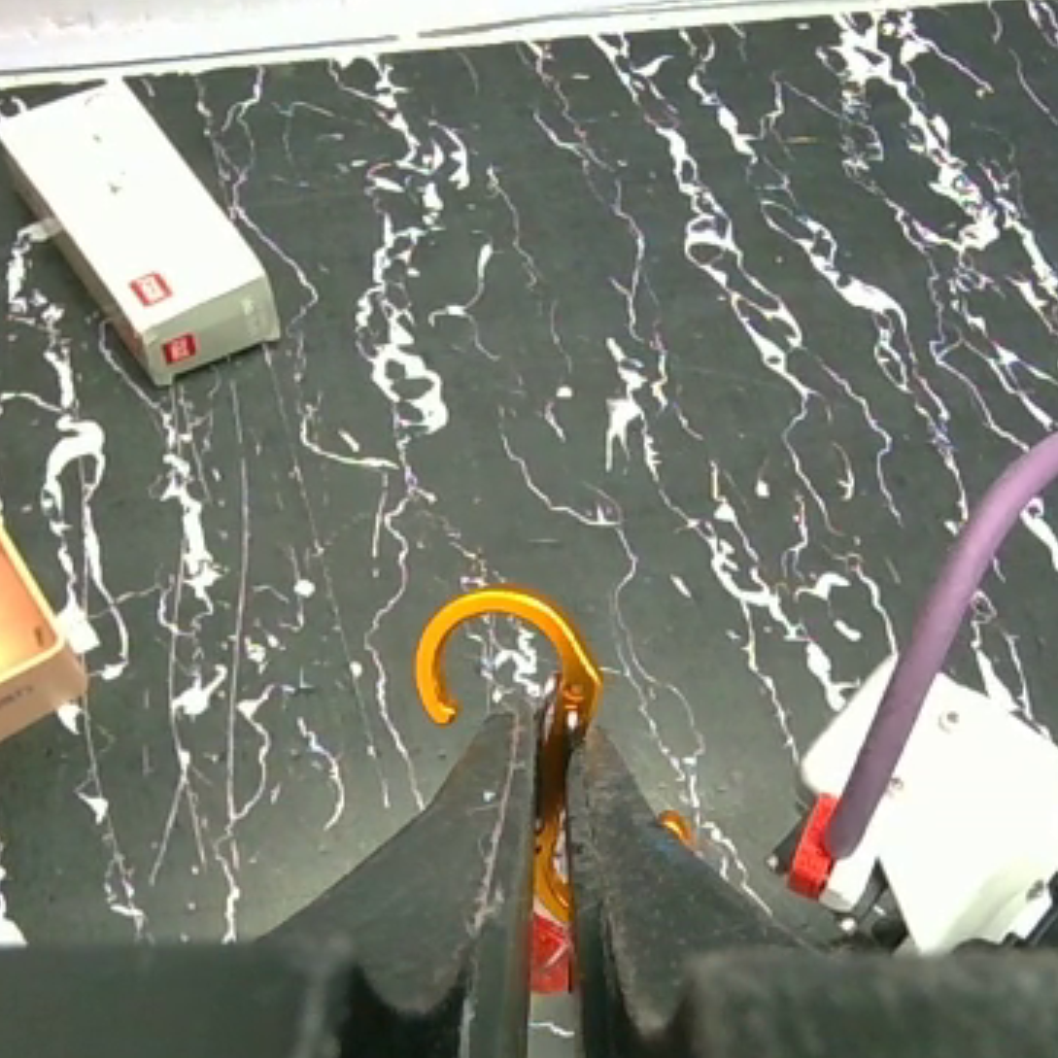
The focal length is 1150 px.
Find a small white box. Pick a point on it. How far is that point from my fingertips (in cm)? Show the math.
Where the fingertips would meet: at (550, 747), depth ≈ 14.9 cm
Small white box: at (155, 246), depth ≈ 42.1 cm
Forward = object depth - fingertip depth = 42.1 - 14.9 = 27.2 cm
Right of the fingertips ≈ -14.9 cm
Down from the fingertips ≈ -15.0 cm
Total distance = √(forward² + right² + down²) = √(27.2² + (-14.9)² + (-15.0)²) = 34.5 cm
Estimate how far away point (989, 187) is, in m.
0.567
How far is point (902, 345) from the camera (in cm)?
51.6
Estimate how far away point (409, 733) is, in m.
0.403
